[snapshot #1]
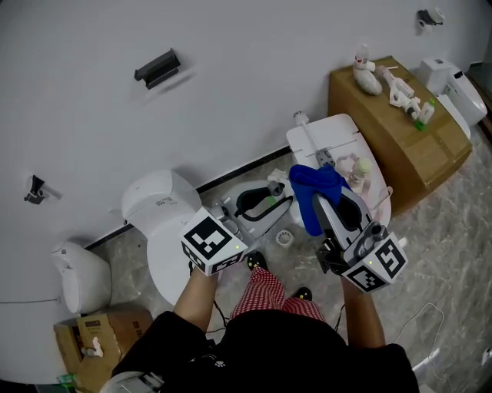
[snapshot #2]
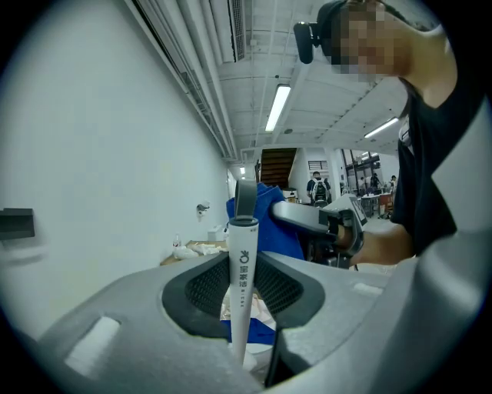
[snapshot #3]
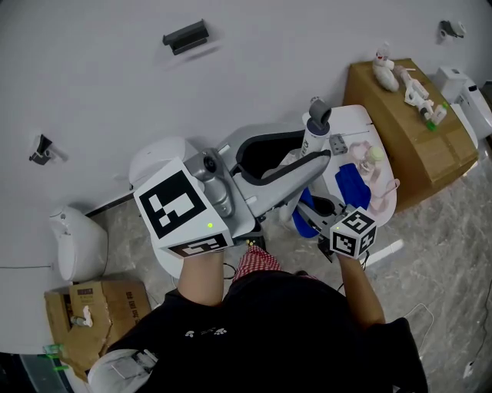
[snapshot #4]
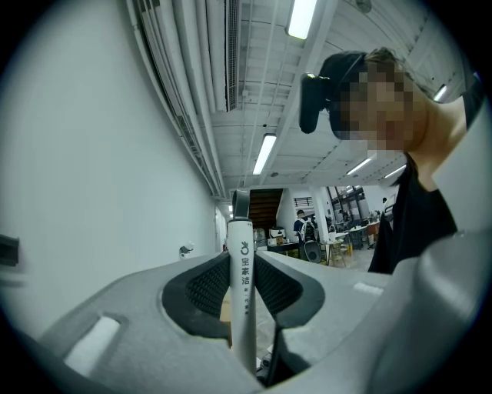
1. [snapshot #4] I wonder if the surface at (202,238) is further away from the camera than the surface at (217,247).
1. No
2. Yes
1
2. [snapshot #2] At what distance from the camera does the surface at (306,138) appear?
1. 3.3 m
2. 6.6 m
1
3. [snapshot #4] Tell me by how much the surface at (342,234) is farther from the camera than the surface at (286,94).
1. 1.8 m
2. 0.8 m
1
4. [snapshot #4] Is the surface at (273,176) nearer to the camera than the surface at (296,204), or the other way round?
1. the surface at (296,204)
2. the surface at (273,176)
2
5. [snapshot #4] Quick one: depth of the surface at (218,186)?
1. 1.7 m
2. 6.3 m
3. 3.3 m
3
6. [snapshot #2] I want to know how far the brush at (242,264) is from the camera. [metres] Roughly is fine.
0.1 m.
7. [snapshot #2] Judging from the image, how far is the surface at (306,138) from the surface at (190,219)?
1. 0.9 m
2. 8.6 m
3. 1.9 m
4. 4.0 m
4
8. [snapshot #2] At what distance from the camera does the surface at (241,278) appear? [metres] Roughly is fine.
0.1 m.
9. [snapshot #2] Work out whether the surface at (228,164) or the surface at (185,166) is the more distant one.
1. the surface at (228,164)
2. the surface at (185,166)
1
